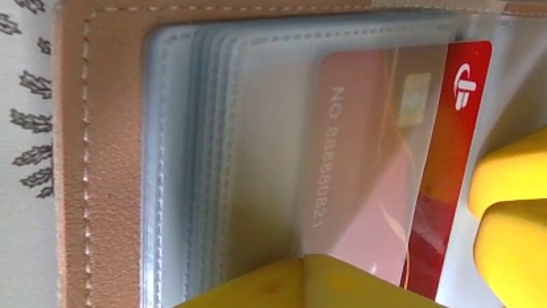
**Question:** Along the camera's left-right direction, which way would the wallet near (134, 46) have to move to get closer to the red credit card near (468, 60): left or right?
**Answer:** right

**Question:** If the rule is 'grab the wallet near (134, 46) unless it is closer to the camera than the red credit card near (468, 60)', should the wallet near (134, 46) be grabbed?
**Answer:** no

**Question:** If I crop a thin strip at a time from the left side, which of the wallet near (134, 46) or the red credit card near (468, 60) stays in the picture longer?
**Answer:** the red credit card

